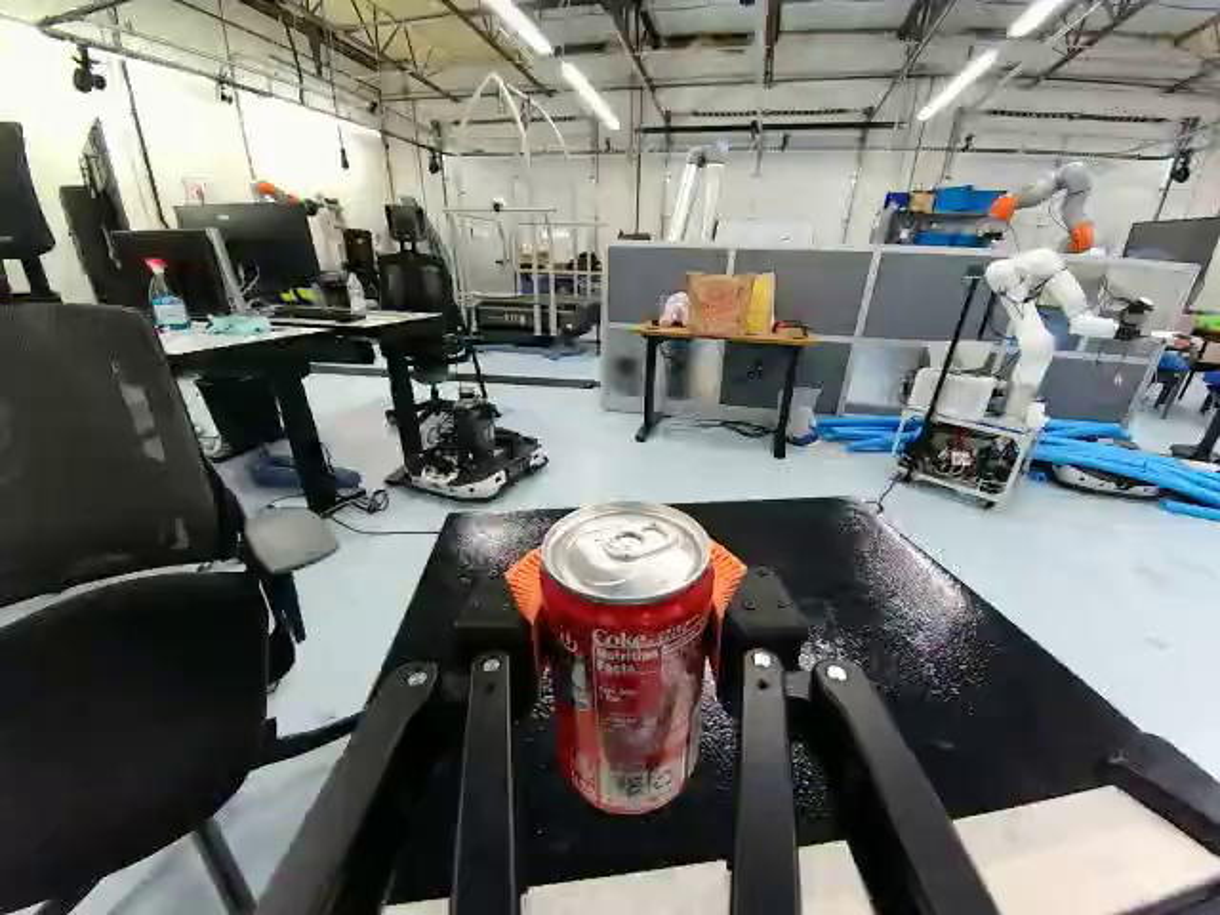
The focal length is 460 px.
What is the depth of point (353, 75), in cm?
632.4
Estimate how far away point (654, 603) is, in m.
0.13
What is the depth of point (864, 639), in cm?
33.4
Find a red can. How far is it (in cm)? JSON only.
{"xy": [624, 563], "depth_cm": 14.4}
